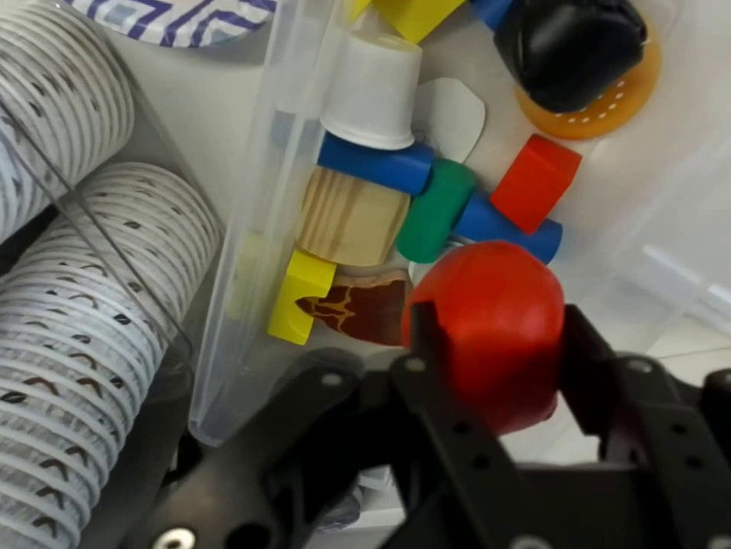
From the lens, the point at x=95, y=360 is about 26.4 centimetres away.
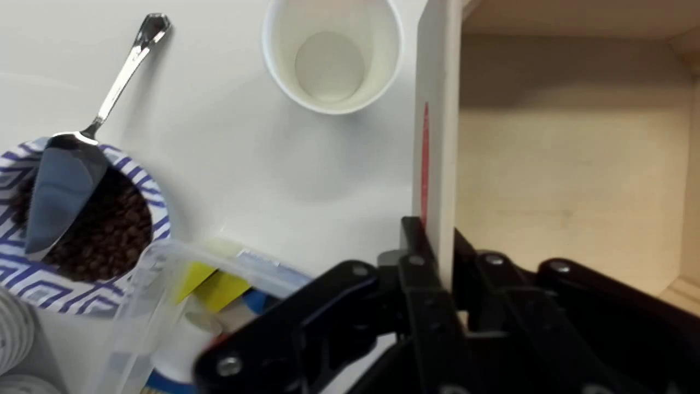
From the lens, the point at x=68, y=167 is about 31.6 centimetres away.
